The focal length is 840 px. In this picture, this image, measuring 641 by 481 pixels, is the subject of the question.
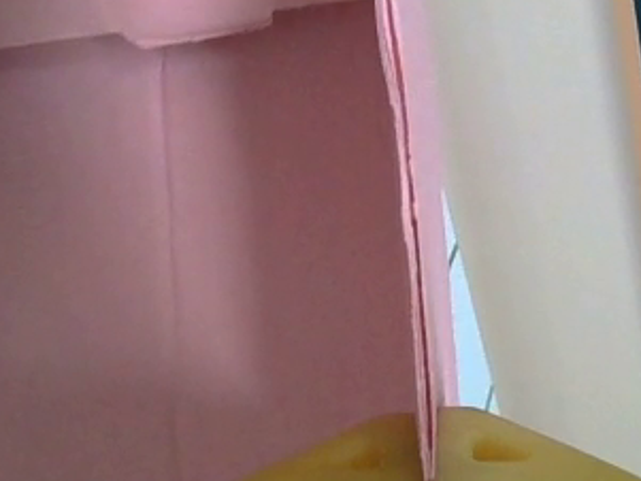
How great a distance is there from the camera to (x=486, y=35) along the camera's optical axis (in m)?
0.43

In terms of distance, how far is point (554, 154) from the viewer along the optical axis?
0.46 metres

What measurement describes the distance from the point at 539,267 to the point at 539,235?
22 mm

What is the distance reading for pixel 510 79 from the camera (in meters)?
0.44

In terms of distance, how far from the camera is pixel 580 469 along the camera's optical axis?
75 millimetres

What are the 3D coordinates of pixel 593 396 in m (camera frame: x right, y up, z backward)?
(0.173, -0.099, -0.532)

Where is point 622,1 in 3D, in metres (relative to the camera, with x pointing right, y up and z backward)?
(0.154, 0.121, -0.404)

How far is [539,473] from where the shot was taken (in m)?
0.07

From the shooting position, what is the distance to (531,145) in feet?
1.50

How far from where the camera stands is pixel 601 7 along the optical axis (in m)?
0.41

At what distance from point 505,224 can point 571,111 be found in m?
0.08

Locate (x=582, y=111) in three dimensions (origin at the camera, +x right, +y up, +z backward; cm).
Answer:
(14.2, 6.9, -44.0)

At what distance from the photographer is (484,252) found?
0.50 metres

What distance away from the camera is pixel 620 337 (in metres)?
0.51
